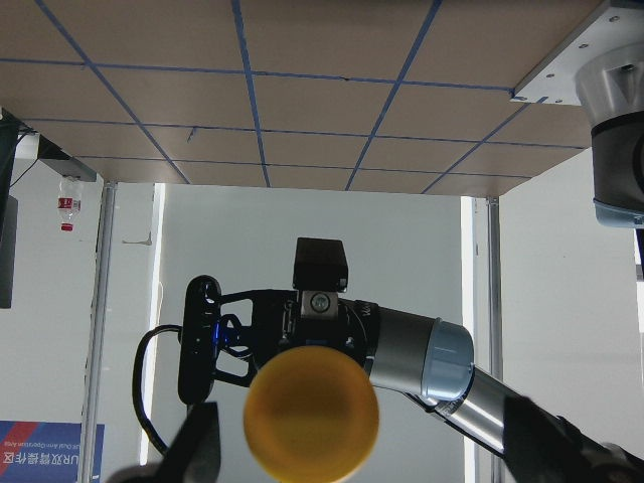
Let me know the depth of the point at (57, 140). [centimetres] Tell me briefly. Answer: The camera is 98.8 cm from the point at (57, 140).
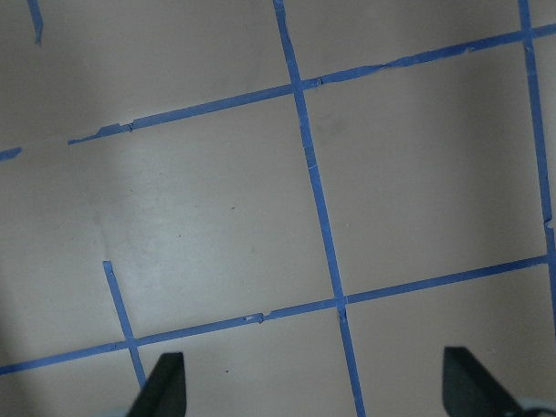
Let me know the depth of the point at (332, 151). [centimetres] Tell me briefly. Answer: The camera is 45.5 cm from the point at (332, 151).
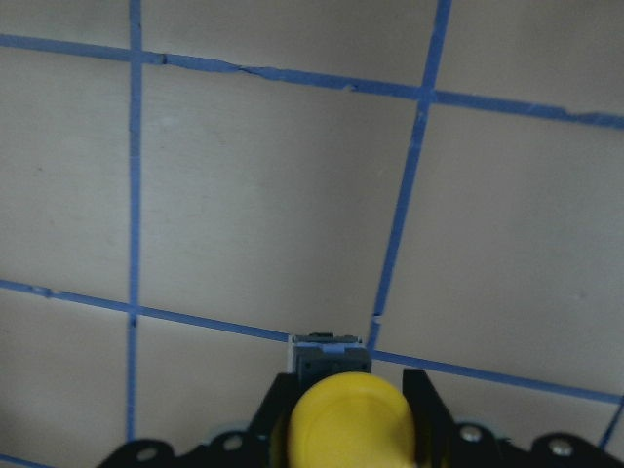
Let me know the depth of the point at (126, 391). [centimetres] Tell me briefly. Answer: The camera is 50.7 cm from the point at (126, 391).
